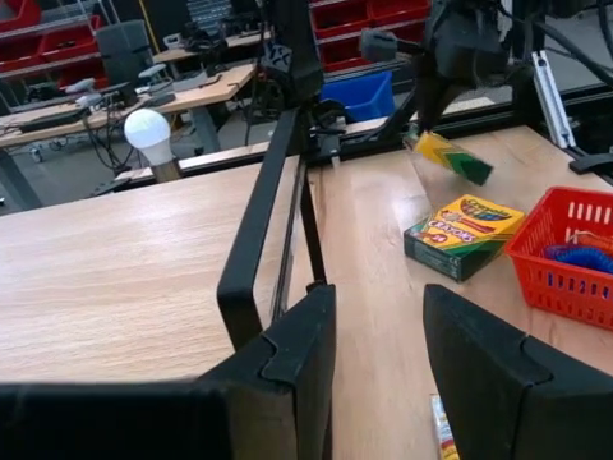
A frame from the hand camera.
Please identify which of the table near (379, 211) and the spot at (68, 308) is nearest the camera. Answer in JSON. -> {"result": "spot at (68, 308)"}
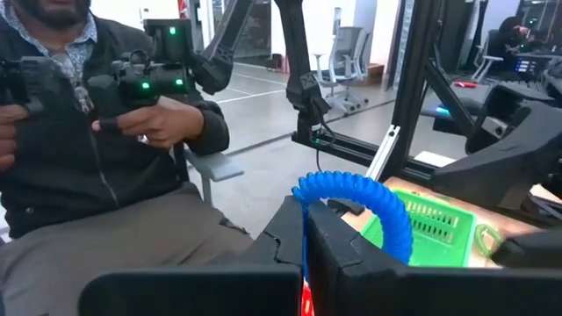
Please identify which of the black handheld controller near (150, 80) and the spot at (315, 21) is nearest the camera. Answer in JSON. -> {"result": "black handheld controller near (150, 80)"}
